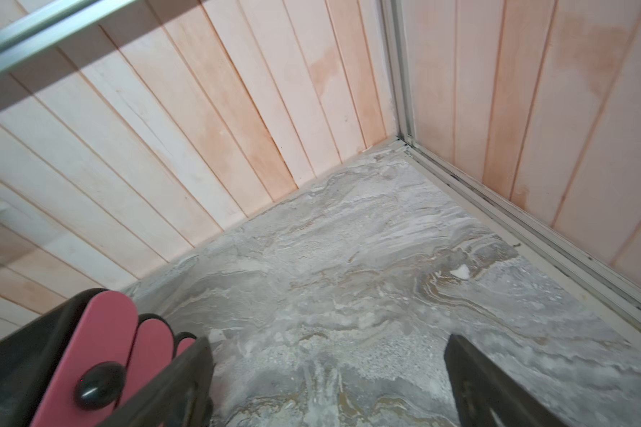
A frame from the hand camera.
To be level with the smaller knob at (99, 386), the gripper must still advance 4.8 centimetres.
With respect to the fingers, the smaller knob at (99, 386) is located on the left.
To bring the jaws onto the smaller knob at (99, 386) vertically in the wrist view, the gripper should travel 10.9 centimetres down.
